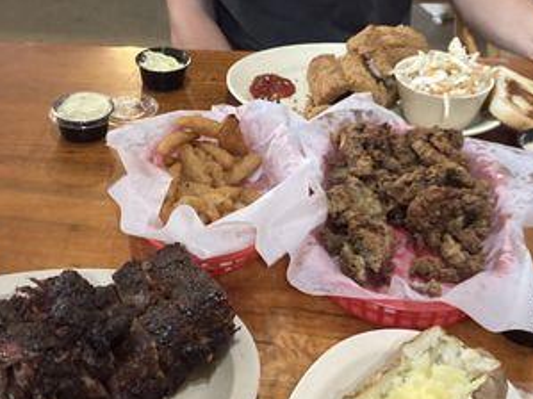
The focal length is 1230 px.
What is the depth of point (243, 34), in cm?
130.9
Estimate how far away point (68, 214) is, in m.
0.992
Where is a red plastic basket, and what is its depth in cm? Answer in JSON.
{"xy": [401, 312], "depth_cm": 88.9}
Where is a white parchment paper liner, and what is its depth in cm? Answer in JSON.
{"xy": [503, 248], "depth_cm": 91.5}
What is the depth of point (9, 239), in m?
0.964
